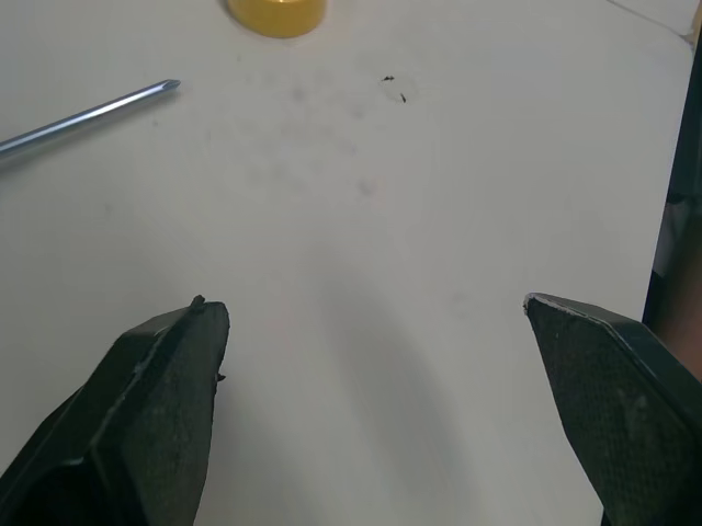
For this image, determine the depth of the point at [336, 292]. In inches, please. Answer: I'd say 5.6 in.
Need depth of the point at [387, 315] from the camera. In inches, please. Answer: 5.5 in from the camera.
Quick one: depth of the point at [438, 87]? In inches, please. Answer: About 7.0 in.
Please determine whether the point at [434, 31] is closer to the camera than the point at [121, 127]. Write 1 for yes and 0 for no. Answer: 0
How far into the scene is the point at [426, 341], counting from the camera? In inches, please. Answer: Its depth is about 5.5 in.
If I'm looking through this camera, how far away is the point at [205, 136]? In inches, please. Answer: Maybe 6.0 in.
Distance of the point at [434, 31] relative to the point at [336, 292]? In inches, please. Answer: That's roughly 5.1 in.
